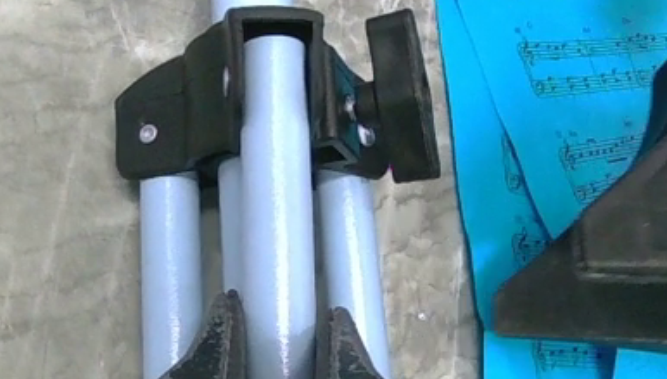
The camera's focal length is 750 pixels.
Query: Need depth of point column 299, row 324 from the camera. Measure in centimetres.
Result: It's roughly 12.9 cm from the lens.
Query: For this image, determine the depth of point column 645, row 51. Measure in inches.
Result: Somewhere near 12.6 in.
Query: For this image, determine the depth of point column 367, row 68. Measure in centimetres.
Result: Looks like 23.5 cm.
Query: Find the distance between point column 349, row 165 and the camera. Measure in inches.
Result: 6.3 in, roughly.
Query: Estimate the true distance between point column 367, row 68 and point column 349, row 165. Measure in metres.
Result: Around 0.082 m.
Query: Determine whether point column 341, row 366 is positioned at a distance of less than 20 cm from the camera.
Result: yes
